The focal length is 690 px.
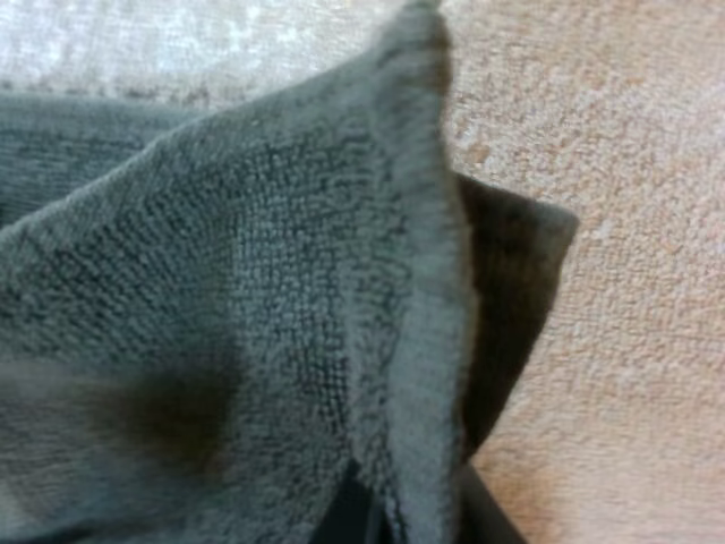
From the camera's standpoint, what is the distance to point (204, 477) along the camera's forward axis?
0.163 metres

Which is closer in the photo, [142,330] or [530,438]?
[142,330]

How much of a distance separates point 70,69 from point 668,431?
0.195 metres

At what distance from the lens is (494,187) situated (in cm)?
18.1

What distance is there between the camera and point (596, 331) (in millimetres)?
198

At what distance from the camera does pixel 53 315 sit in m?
0.146

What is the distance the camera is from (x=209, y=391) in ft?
0.518

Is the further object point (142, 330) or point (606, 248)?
point (606, 248)

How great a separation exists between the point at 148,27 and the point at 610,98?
125mm

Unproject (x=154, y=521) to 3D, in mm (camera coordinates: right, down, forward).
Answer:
(-52, 58, 168)

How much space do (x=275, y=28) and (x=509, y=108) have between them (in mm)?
66

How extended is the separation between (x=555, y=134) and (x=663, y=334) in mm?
65

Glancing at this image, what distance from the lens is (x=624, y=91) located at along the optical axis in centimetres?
19.0

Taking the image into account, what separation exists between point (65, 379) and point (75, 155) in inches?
2.00

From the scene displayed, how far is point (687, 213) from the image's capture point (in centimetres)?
19.5

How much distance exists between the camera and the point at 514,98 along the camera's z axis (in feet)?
0.621

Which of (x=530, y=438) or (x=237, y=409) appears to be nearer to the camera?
(x=237, y=409)

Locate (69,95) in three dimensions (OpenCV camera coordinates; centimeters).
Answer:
(-7.2, -4.5, 16.7)

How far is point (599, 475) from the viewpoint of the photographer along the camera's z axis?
20.5 cm

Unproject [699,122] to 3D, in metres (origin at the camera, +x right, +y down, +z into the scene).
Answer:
(0.091, -0.044, 0.192)

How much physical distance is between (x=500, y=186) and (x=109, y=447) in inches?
4.73
